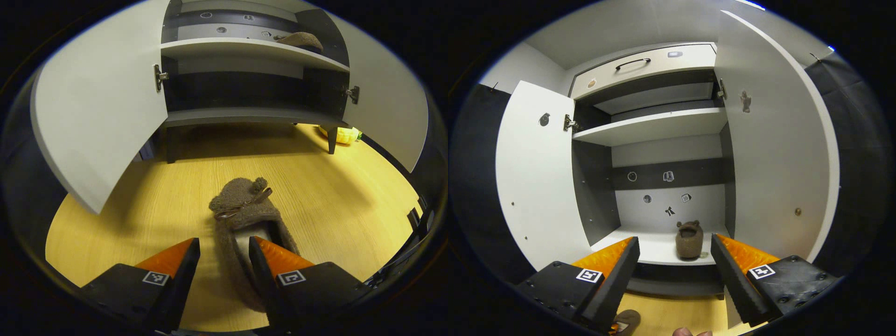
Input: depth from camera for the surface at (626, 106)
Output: 23.2 inches
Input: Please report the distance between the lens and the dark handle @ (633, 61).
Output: 12.9 inches
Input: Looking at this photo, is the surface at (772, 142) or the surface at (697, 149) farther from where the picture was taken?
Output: the surface at (697, 149)
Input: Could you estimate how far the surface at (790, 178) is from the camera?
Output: 4.5 inches
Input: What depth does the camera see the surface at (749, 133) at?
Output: 8.5 inches
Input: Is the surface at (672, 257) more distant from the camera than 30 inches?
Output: nope
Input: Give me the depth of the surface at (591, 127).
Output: 19.9 inches
